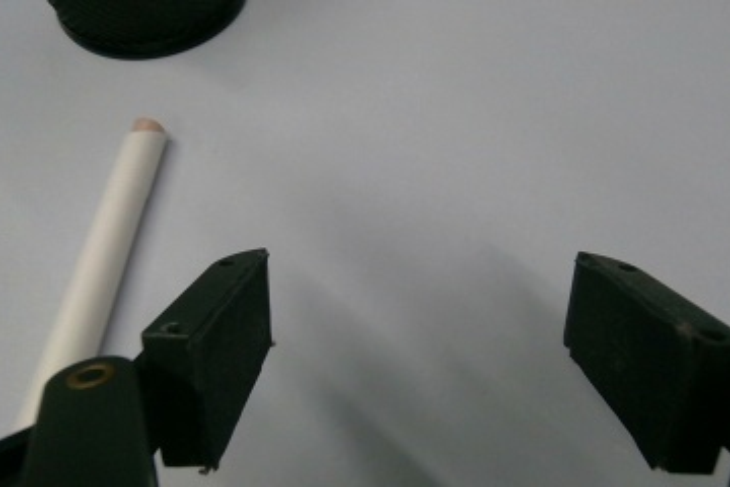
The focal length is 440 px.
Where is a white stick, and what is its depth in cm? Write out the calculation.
Position in the image: (92, 289)
Opposite edges: (76, 270), (117, 285)
Span in pixels = sqrt((117 - 76)**2 + (285 - 270)**2) = 44 px
Real span ~ 1.2 cm
Depth = focal length * real span / span in pixels = 440 * 1.2 / 44 = 12.0 cm
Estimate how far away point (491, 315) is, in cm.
13.7
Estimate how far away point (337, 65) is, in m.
0.18
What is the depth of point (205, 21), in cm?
18.7
